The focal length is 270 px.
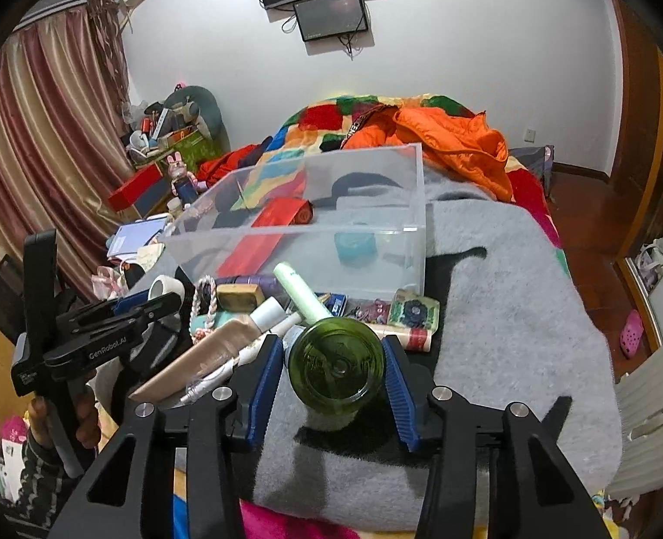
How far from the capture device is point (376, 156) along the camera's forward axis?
0.916ft

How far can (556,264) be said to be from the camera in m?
0.204

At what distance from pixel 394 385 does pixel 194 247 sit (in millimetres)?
216

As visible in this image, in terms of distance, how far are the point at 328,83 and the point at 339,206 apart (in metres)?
1.570

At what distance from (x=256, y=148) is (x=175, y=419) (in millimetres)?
1227

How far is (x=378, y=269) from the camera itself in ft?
0.616

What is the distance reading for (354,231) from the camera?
0.168 metres

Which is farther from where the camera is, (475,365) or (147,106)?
(147,106)

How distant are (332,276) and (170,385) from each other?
15.5cm

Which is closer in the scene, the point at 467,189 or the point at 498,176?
the point at 467,189

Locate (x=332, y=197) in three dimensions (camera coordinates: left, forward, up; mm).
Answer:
(-1, 330, 91)

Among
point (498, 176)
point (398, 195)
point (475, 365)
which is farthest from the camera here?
point (498, 176)

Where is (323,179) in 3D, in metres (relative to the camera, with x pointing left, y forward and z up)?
(0.010, 0.316, 0.111)

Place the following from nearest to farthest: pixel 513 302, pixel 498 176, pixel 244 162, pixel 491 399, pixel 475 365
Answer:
pixel 491 399
pixel 475 365
pixel 513 302
pixel 498 176
pixel 244 162

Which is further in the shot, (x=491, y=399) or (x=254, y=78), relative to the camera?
(x=254, y=78)

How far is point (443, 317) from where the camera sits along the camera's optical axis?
0.188m

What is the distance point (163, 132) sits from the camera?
1.464 m

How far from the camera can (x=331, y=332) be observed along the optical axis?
0.367ft

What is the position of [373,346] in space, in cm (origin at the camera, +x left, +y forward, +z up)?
(-1.8, 10.8, -3.2)

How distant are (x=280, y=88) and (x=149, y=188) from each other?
107.7 cm

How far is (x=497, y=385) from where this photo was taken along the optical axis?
139 millimetres

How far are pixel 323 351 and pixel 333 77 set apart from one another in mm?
1804

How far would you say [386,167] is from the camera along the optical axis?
0.936 feet
